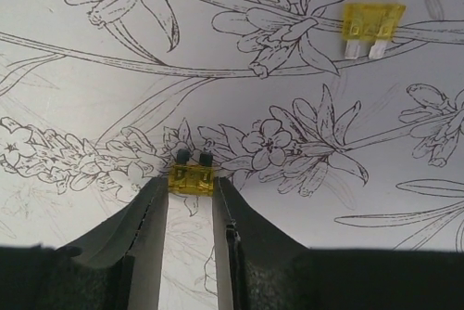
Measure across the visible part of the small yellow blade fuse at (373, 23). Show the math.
Physical size ≈ 1.9 cm
Endpoints: (372, 58), (374, 4)
Size in the image = √((374 - 372)² + (58 - 4)²) = 54 px
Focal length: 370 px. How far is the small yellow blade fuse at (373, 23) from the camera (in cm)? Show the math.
Distance = focal length × physical size / size in the image = 370 × 1.9 / 54 = 13.0 cm
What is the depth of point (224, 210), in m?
0.105
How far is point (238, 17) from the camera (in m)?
0.124
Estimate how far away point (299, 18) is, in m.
0.124
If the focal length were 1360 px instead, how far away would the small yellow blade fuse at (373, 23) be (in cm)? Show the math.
Distance = focal length × physical size / size in the image = 1360 × 1.9 / 54 = 47.9 cm
